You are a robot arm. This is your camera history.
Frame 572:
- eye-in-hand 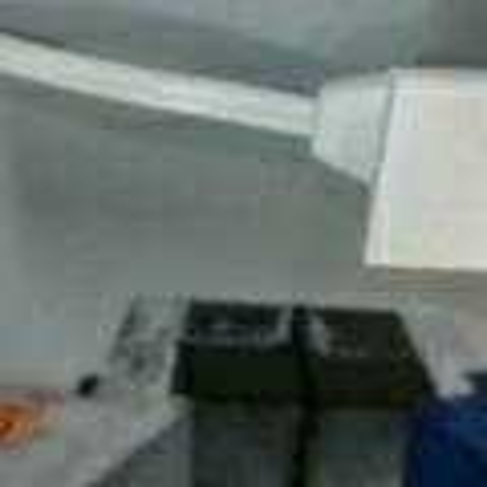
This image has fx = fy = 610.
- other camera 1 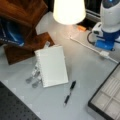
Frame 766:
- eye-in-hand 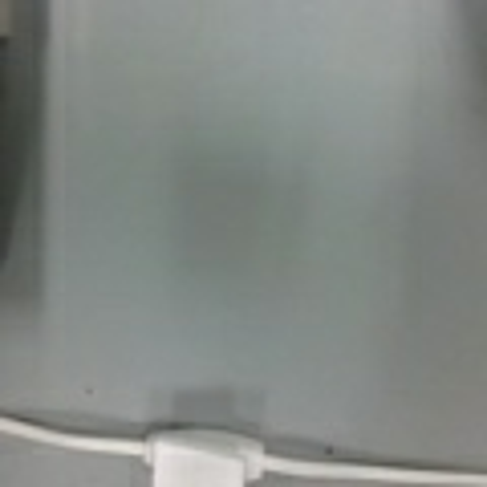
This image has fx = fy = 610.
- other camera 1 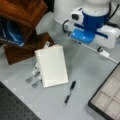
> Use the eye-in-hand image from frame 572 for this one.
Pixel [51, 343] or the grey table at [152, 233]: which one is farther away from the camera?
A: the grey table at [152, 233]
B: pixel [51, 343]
B
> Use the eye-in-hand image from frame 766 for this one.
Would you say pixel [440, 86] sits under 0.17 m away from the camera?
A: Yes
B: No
B
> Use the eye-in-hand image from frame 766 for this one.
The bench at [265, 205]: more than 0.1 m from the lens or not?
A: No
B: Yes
B
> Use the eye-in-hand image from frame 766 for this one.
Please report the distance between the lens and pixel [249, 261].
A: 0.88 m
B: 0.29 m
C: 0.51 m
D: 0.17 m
B
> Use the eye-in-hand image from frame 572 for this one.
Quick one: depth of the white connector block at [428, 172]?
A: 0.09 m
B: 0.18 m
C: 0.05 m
A
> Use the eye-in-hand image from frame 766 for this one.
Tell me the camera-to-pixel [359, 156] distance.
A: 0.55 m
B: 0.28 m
B
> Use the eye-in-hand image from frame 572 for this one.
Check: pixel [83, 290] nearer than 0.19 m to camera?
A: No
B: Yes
B
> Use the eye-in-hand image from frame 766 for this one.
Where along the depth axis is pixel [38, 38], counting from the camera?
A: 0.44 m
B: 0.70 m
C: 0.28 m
C
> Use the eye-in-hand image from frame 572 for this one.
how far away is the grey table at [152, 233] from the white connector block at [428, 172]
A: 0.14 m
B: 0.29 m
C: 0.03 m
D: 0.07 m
D
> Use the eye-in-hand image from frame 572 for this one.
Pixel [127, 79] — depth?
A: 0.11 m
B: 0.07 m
A
